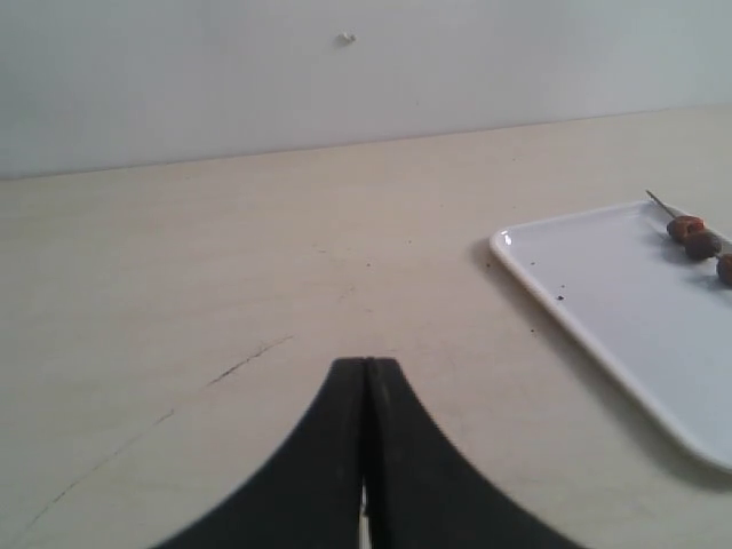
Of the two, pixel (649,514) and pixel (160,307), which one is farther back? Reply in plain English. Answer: Between pixel (649,514) and pixel (160,307), the more distant from the lens is pixel (160,307).
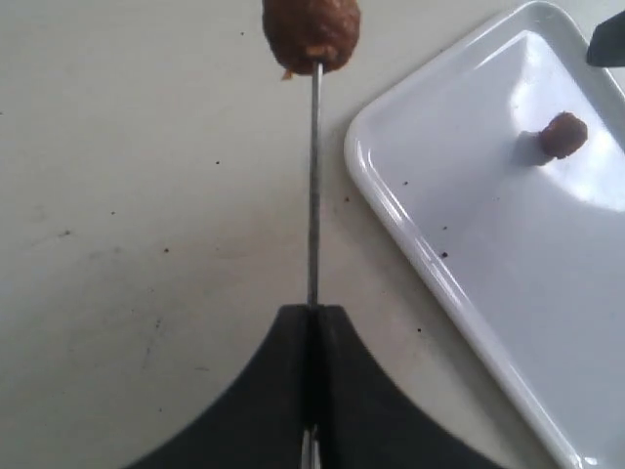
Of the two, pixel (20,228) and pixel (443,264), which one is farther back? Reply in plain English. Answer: Between pixel (20,228) and pixel (443,264), the more distant from the lens is pixel (443,264).
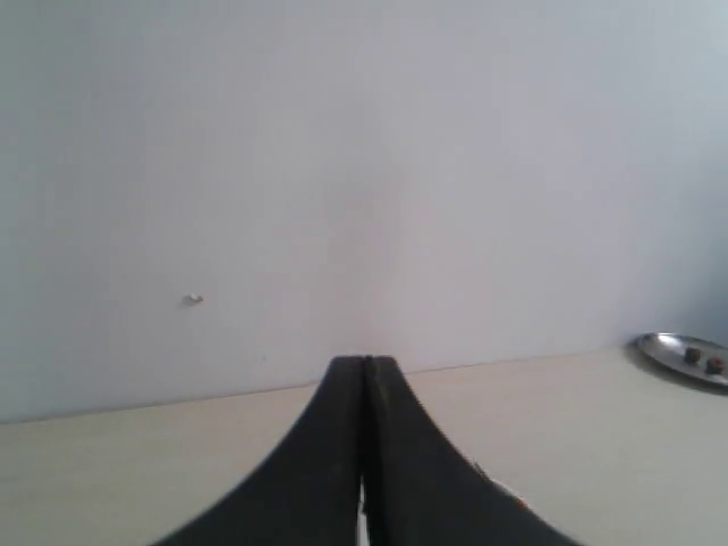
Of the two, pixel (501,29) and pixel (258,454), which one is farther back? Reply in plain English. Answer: Between pixel (501,29) and pixel (258,454), the more distant from the lens is pixel (501,29).
